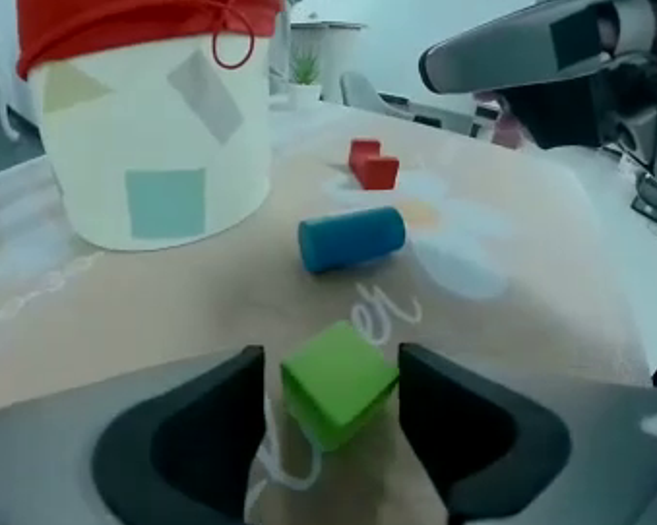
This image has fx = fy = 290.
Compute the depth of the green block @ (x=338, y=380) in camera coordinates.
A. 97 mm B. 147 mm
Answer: A
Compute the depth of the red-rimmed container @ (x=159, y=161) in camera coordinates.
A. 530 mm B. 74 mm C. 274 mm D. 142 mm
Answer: D
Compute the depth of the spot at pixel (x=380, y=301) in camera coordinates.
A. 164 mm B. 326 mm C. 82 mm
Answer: A
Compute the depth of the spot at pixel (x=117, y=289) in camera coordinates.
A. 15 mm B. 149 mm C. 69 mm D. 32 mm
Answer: B
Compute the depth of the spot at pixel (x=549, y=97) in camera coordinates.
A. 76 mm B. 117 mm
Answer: B
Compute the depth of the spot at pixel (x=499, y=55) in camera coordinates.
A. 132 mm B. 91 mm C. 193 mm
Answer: B
